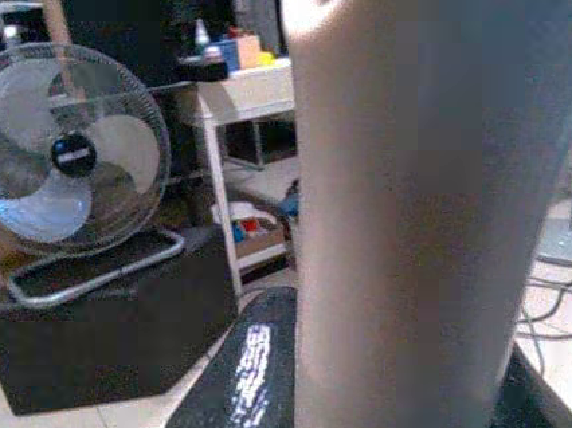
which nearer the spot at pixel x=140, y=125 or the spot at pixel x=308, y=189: the spot at pixel x=308, y=189
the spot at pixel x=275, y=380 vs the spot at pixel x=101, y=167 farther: the spot at pixel x=101, y=167
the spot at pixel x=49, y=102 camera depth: 44 inches
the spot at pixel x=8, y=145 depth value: 44 inches
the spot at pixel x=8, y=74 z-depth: 43 inches
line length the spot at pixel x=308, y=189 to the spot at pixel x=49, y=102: 46 inches
